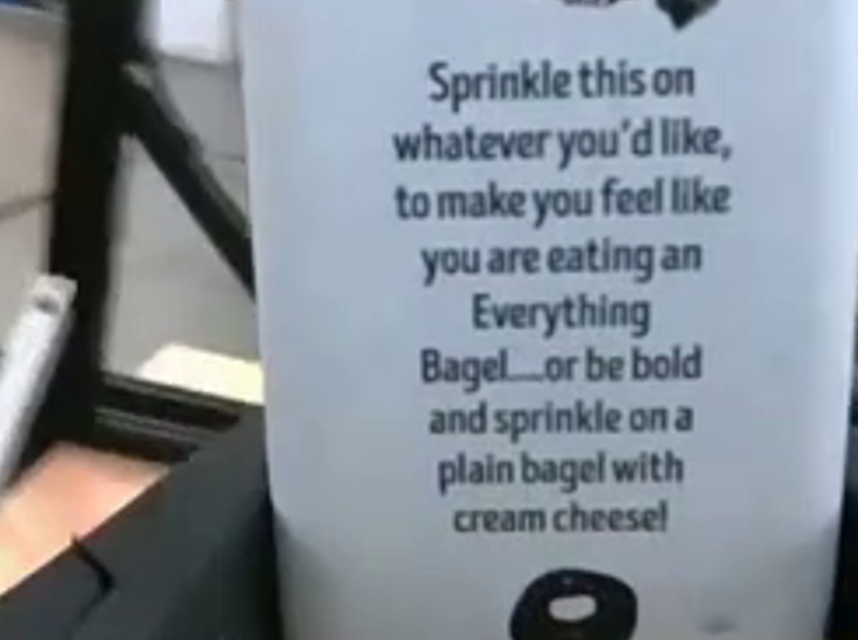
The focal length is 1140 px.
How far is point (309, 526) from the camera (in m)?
0.08
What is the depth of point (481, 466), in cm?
8.0
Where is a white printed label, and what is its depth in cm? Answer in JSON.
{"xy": [565, 1], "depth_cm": 7.2}
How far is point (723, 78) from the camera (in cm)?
7.3
